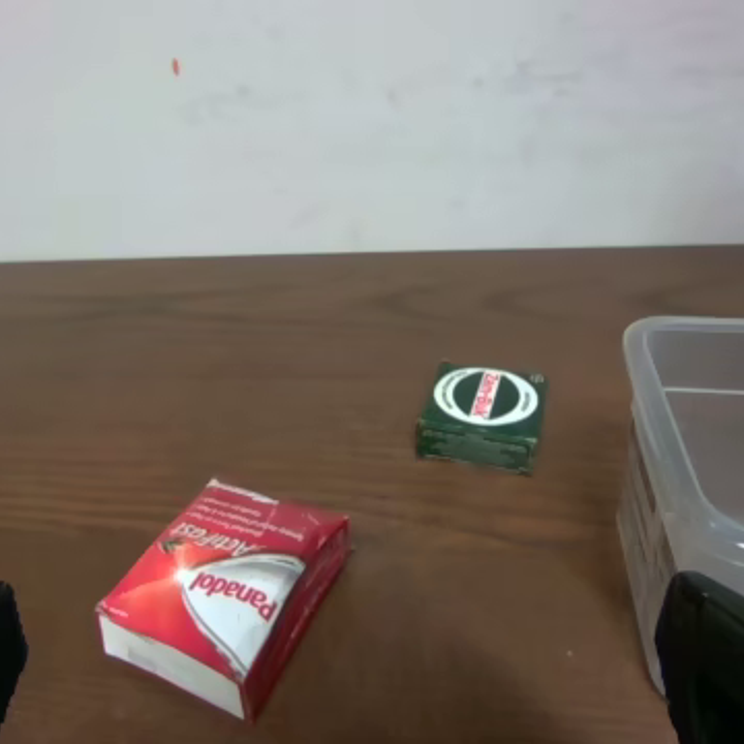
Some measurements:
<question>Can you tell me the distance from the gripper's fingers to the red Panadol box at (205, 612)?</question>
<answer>17.2 cm.</answer>
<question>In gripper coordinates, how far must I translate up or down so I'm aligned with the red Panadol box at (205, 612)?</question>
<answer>Down 12.0 cm.</answer>
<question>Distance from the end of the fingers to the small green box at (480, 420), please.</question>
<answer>27.0 cm.</answer>
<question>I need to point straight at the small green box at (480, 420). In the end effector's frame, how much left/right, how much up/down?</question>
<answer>Right 8.2 cm, then down 10.5 cm.</answer>
